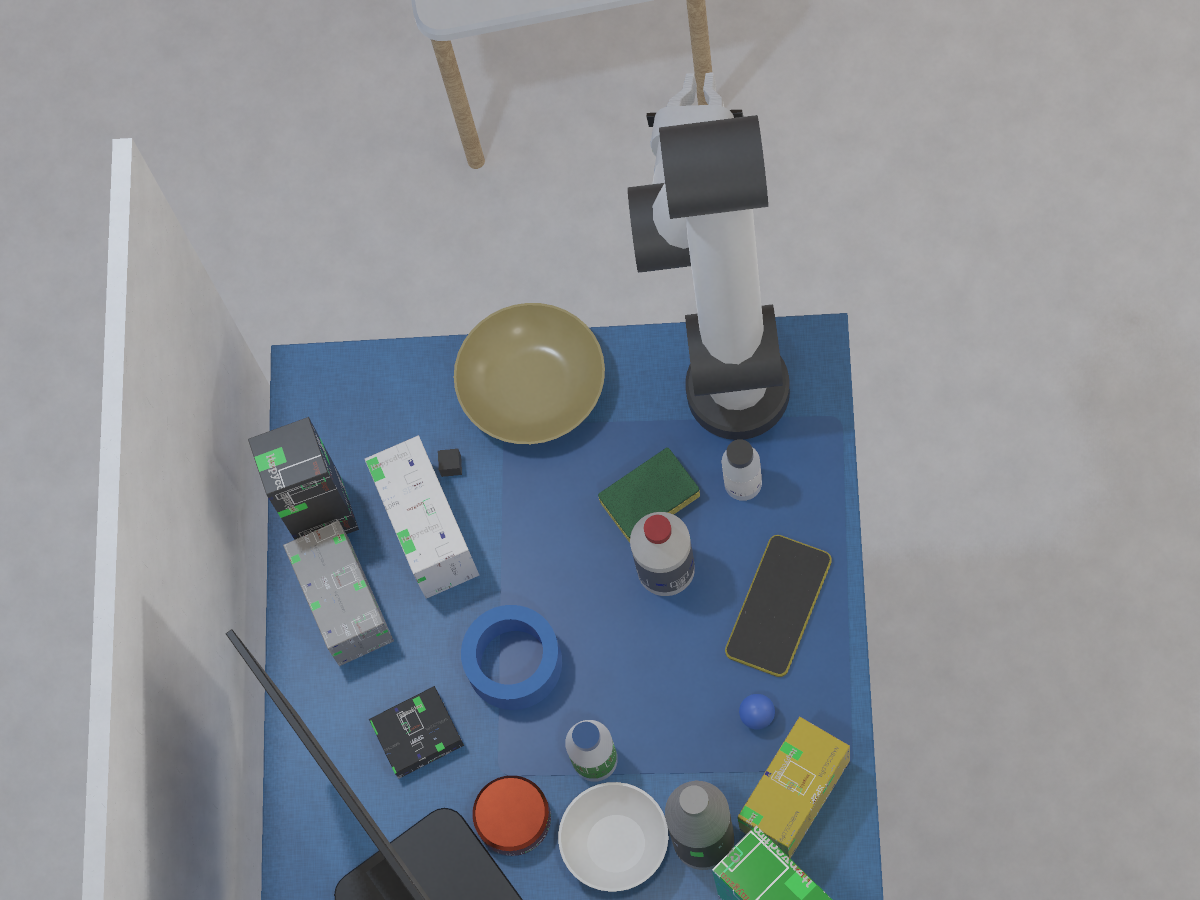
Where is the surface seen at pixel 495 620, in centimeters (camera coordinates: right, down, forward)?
(-11.8, 19.2, 304.5)

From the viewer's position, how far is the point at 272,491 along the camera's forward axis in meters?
2.955

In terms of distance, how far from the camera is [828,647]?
120.09 inches

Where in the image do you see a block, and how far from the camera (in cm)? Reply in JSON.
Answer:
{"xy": [449, 462], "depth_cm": 314.0}

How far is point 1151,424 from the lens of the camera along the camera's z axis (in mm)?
4101

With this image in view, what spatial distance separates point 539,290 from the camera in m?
4.264

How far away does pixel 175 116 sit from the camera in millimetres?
4425

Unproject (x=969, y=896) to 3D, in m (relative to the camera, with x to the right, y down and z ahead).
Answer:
(0.532, 0.642, 3.884)

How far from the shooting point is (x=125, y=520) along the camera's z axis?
8.620 feet

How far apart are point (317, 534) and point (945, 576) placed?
129.3cm

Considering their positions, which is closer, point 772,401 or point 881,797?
point 772,401

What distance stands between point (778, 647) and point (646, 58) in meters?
1.596

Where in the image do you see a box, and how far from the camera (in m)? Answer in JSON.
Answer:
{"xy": [301, 479], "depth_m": 2.956}

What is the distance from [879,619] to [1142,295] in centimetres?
66.2

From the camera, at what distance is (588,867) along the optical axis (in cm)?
297.8

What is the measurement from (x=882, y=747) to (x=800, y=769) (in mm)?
1059

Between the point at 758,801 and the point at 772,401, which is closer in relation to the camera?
the point at 758,801

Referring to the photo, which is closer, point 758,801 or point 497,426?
point 758,801

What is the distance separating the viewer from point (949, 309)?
4.193 meters
